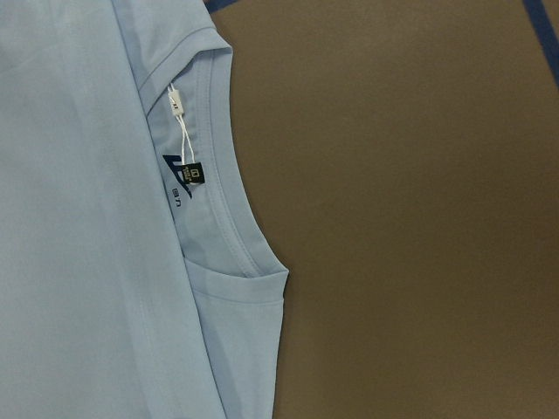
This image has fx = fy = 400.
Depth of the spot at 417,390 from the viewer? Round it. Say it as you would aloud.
Twenty-five centimetres.
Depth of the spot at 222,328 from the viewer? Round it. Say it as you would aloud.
Twenty-seven centimetres.
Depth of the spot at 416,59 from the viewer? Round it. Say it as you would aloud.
Twenty-six centimetres.
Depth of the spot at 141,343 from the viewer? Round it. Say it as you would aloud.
Twenty-eight centimetres.
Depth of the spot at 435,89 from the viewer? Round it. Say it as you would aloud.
Twenty-five centimetres.
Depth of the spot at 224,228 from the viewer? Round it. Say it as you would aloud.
Twenty-eight centimetres.
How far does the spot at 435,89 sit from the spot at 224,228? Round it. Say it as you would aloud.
Sixteen centimetres.
